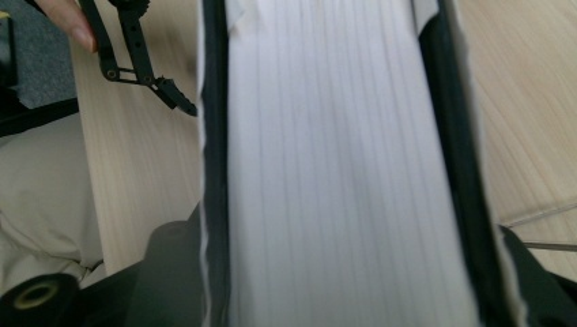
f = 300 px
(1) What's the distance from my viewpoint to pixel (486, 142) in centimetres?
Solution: About 26 centimeters
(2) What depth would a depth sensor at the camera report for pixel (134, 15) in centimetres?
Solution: About 20 centimeters
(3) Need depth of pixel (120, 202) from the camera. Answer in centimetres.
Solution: About 26 centimeters
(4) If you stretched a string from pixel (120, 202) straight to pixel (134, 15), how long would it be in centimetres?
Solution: About 15 centimeters
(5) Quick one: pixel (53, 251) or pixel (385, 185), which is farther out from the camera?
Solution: Pixel (53, 251)
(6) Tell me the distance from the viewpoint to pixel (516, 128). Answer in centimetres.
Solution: About 26 centimeters
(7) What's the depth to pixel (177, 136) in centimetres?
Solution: About 27 centimeters
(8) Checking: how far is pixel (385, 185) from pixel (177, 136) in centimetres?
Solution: About 25 centimeters
